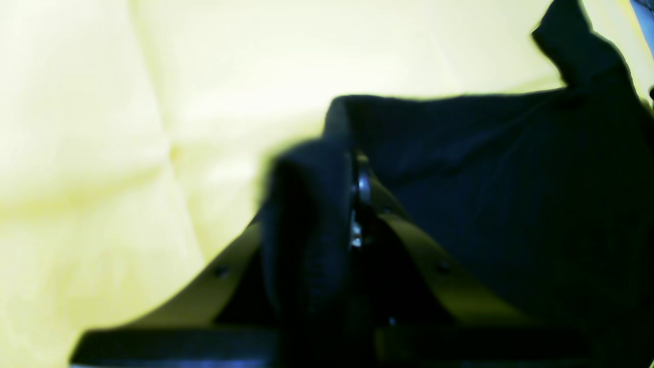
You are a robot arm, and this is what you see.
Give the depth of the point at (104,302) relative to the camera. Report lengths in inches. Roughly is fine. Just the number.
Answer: 6
